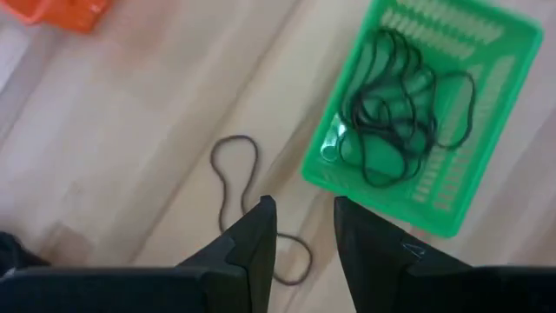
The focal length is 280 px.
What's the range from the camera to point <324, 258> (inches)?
I'd say 9.7 inches.

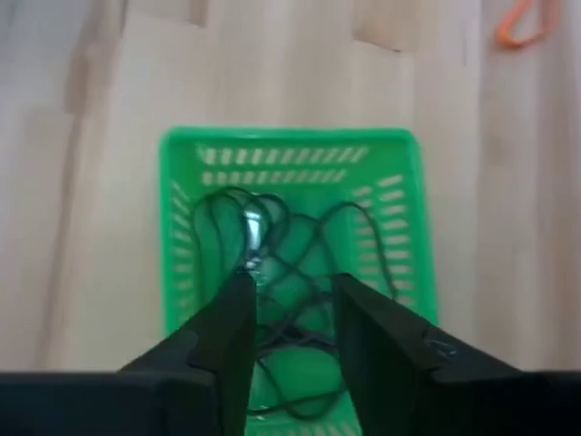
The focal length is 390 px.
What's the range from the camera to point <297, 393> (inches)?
I'd say 8.0 inches.

